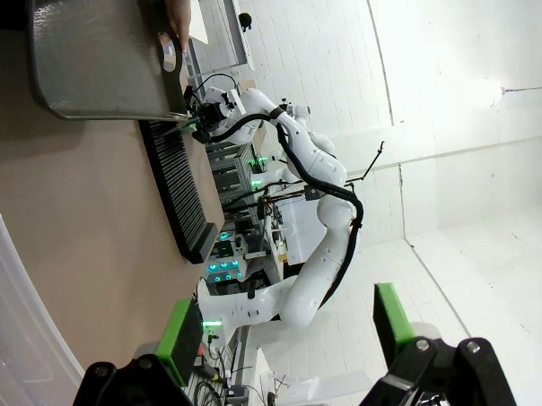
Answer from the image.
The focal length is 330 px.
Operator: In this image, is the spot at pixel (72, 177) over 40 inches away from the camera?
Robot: no
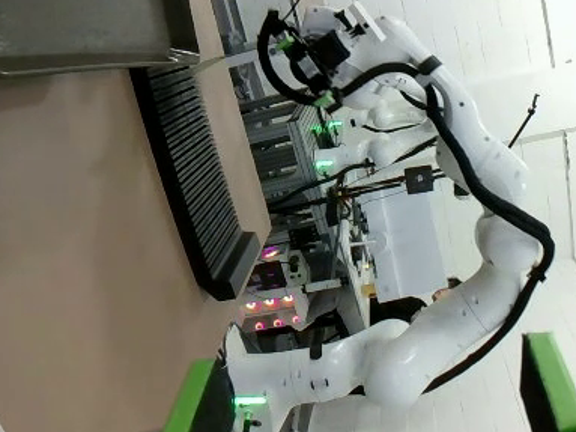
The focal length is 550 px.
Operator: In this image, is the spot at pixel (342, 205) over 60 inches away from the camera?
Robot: yes
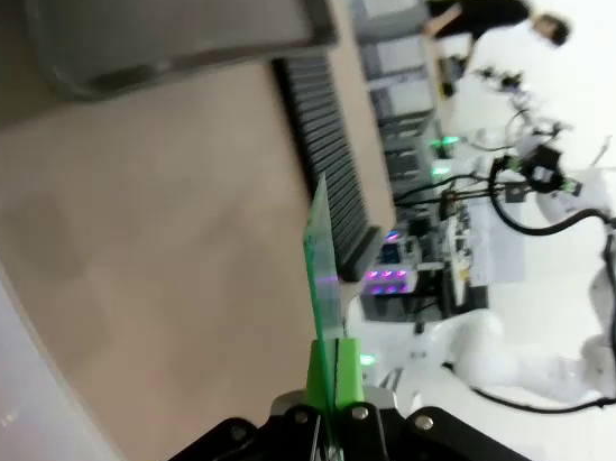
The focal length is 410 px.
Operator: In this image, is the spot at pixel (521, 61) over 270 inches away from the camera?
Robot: no
